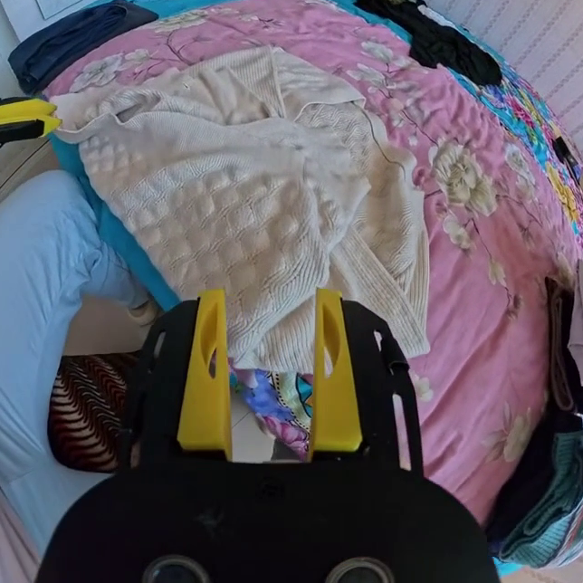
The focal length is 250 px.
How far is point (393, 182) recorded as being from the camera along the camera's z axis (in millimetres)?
321

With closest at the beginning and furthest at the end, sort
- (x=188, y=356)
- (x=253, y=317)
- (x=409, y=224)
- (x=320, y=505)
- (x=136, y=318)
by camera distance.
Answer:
(x=320, y=505) < (x=188, y=356) < (x=253, y=317) < (x=409, y=224) < (x=136, y=318)

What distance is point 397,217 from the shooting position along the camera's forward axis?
30.0cm

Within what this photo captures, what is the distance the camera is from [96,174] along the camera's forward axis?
0.267m

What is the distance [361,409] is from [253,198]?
0.229m

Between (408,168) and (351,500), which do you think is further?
(408,168)

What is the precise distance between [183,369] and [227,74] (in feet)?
1.501

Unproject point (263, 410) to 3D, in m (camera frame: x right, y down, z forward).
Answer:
(-0.036, 0.163, 0.325)

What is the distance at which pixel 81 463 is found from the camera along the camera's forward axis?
223mm

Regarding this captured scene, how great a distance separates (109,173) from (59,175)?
0.453 ft

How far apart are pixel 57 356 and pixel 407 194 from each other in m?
0.554

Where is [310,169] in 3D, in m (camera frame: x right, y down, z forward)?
(0.027, -0.158, 0.308)

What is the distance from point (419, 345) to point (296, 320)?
5.85 inches

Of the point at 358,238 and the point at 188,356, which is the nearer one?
the point at 188,356

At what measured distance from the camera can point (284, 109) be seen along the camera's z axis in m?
0.326

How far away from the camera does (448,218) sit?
1.153ft

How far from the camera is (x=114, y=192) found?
252 mm

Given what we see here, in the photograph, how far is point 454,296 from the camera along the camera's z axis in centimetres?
32.0

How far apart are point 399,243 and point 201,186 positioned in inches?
9.44

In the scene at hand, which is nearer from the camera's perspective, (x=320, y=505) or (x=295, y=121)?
(x=320, y=505)

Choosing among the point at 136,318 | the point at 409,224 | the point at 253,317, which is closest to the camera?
the point at 253,317

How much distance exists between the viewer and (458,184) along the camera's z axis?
15.21 inches

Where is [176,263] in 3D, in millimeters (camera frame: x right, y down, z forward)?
(-124, -30, 258)
